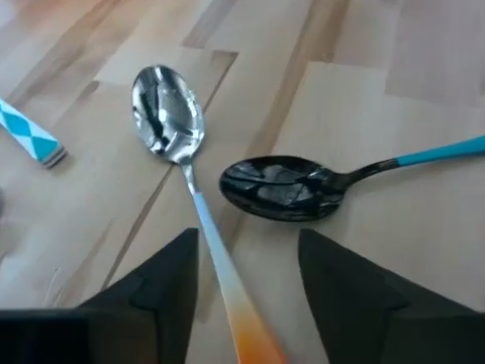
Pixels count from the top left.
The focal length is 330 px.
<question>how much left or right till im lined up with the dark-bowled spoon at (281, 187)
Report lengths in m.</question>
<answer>Right 0.014 m</answer>
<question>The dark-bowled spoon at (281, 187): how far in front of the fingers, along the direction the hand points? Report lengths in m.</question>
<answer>About 0.026 m</answer>
